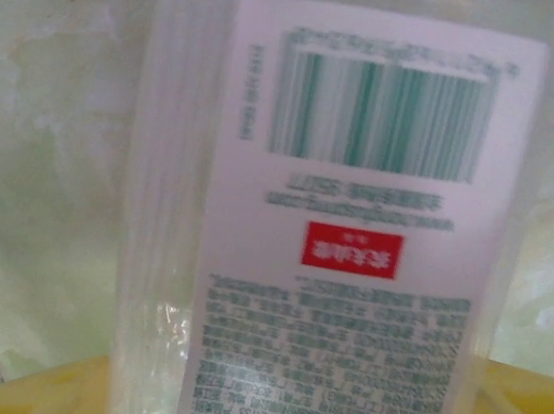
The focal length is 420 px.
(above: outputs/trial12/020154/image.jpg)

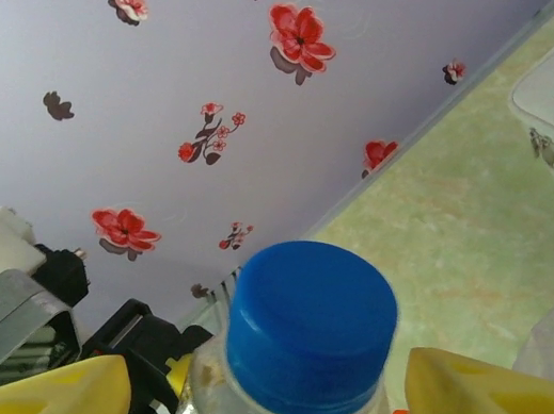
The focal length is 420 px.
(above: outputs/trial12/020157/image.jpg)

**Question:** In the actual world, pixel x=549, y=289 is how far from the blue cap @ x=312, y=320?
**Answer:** 448 millimeters.

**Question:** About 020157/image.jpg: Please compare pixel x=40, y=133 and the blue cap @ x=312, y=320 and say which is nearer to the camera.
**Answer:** The blue cap @ x=312, y=320.

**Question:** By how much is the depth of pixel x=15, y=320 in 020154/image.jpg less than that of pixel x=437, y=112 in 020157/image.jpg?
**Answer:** 588 millimeters.

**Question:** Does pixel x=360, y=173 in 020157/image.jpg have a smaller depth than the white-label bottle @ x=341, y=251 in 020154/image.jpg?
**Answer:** No.

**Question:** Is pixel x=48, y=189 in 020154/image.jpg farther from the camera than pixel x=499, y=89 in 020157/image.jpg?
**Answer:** No.

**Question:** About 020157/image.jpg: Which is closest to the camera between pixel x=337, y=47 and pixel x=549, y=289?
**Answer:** Pixel x=549, y=289.

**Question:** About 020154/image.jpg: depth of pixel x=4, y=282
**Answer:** 119 millimeters.

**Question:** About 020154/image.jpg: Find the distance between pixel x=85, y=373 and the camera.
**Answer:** 78 millimeters.

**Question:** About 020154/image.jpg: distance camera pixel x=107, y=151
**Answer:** 111 millimeters.

